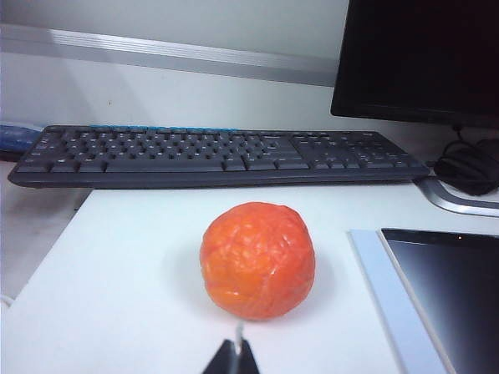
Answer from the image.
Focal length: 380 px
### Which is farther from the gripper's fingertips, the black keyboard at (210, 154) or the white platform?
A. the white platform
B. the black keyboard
B

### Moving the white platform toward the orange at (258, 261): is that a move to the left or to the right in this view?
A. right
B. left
A

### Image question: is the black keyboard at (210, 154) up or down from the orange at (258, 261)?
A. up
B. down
A

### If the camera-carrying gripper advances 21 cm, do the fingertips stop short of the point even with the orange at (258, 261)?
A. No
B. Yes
A

